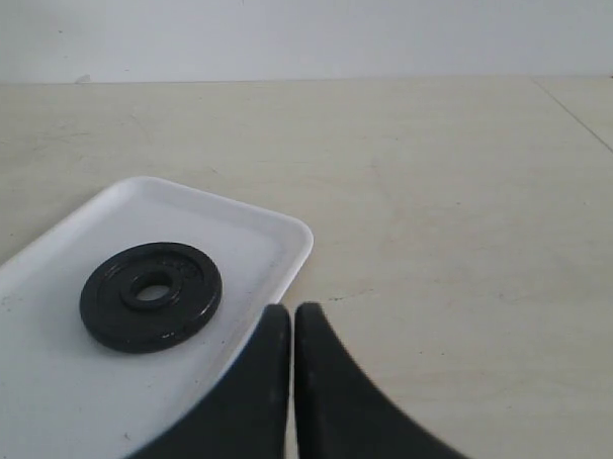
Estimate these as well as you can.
From the viewpoint of this photo, the point at (503, 307) is 35.5 centimetres away.
Measured from the camera, the farther of the point at (354, 169) and the tray at (235, 237) is the point at (354, 169).
The camera's distance to the black plate at (151, 295) comes out to 35.4 centimetres.
Looking through the camera, the point at (197, 79) is about 64.3 centimetres away.
The distance between the lens and the point at (379, 150) is 52.0 centimetres.
The point at (228, 90) lies at roughly 63.1 centimetres from the camera.
